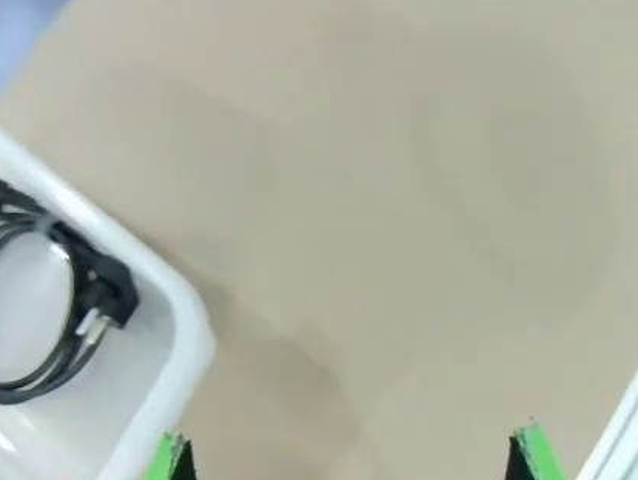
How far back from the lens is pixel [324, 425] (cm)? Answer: 36.2 cm
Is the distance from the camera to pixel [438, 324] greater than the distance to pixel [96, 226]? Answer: yes
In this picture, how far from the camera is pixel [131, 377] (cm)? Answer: 38.1 cm
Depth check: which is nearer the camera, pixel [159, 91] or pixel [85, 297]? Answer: pixel [85, 297]
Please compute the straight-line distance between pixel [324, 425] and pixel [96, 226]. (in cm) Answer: 19.6 cm
